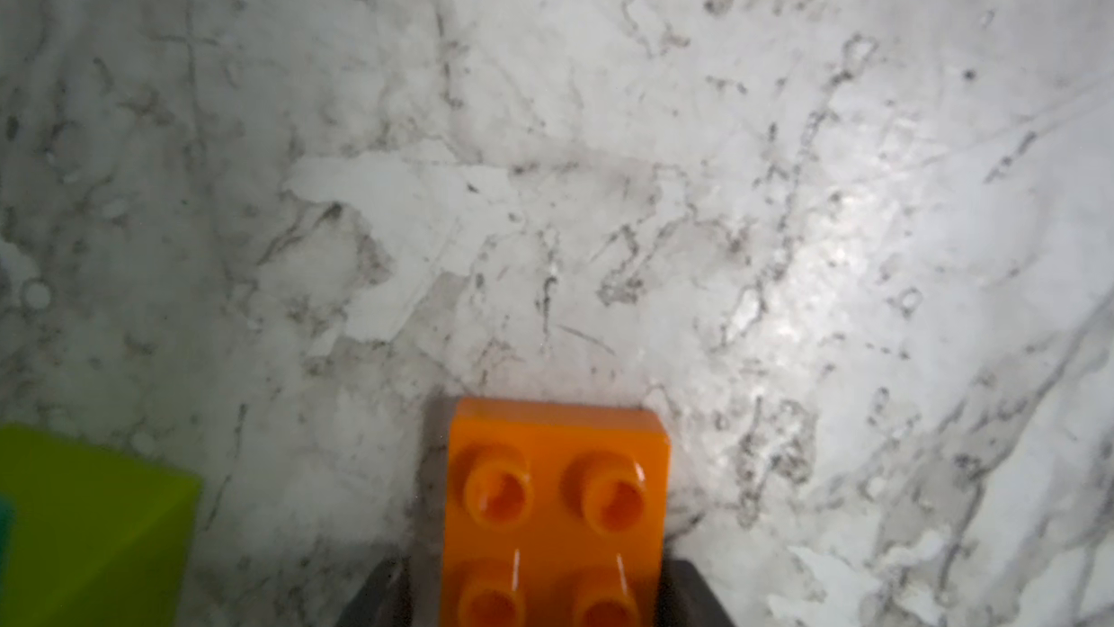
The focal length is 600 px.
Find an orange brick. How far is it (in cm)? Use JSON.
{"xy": [557, 474], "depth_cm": 8.0}
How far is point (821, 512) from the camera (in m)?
0.09
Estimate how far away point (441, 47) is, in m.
0.08
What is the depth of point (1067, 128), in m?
0.08
